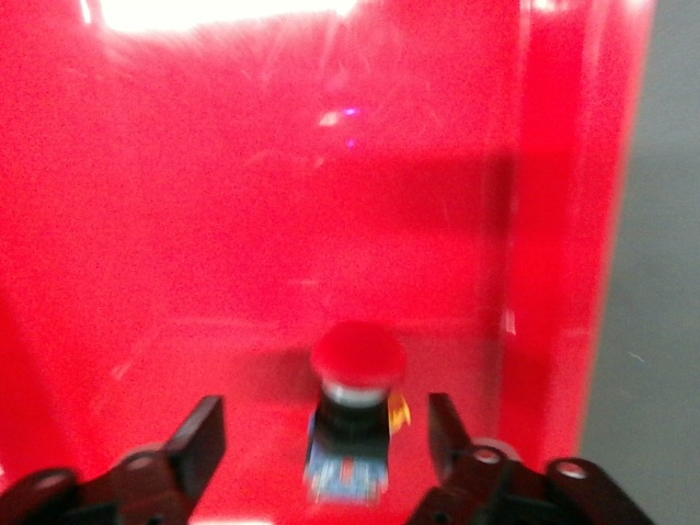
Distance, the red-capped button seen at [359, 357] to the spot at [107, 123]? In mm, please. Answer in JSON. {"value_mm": 136}
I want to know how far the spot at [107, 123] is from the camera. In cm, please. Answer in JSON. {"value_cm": 16.1}
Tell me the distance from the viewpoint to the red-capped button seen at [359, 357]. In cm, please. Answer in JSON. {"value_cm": 18.3}
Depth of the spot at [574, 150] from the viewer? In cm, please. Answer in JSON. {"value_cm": 14.5}
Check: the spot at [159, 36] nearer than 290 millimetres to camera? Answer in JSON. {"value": true}
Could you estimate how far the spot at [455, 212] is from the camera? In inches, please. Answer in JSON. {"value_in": 6.8}
